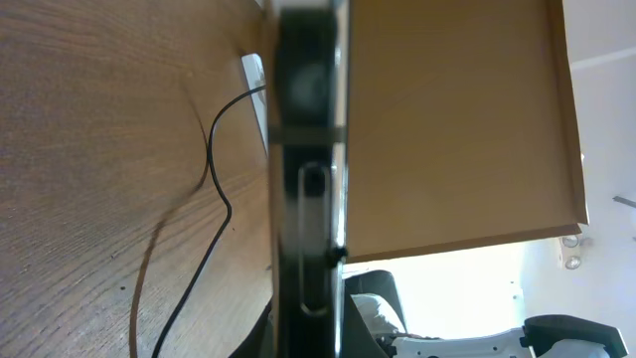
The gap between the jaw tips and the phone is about 7.3 centimeters.
